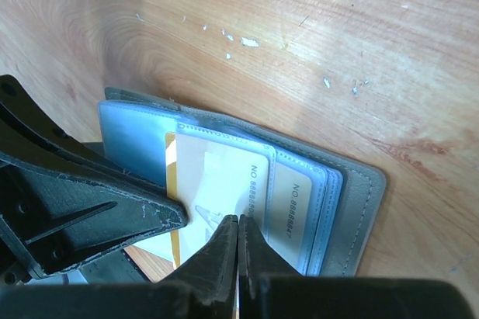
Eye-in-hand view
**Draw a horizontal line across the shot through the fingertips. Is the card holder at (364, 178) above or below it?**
Above.

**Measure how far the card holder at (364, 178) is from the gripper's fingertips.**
2.5 in.

